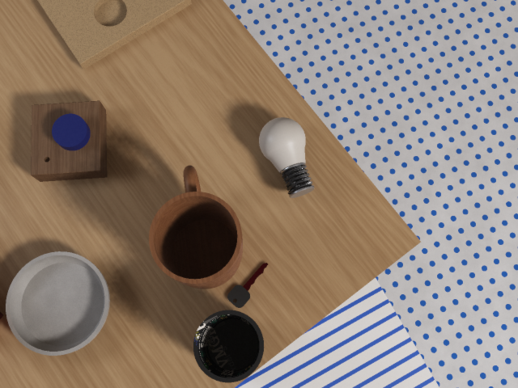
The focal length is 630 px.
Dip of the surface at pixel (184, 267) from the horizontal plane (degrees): 0°
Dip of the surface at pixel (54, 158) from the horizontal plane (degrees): 0°
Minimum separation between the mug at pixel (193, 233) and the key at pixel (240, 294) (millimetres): 8 millimeters
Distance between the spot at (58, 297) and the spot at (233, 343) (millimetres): 168 millimeters
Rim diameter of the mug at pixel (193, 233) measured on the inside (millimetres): 67 millimeters
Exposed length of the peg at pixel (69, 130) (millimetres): 12 millimeters
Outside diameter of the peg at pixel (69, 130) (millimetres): 33 millimeters
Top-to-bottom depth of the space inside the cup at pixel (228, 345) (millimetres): 78 millimeters
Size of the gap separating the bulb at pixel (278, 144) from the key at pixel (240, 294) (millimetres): 65 millimeters
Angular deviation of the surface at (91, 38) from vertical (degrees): 90°
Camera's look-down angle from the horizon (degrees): 77°
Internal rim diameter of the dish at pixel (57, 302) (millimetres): 86 millimeters
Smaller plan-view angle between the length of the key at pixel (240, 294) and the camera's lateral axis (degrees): 49°
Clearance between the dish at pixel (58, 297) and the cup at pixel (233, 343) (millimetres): 89 millimeters
